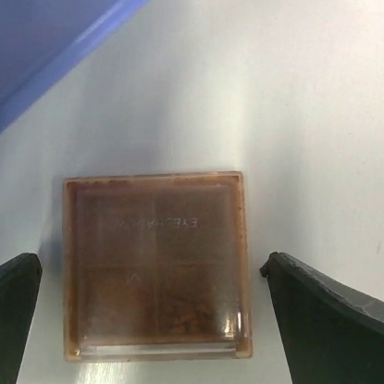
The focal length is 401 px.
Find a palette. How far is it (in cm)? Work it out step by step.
Position in the image: (155, 269)
Endpoints: (154, 174), (158, 359)
Size in pixels = sqrt((158 - 154)**2 + (359 - 174)**2) = 185 px
Real size ~ 7.0 cm
Distance from the camera = focal length * real size / size in pixels = 401 * 7.0 / 185 = 15.2 cm
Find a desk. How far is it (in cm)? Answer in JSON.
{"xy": [376, 130], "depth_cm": 15.5}
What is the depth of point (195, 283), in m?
0.151
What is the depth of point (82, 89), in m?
0.163
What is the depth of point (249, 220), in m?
0.154
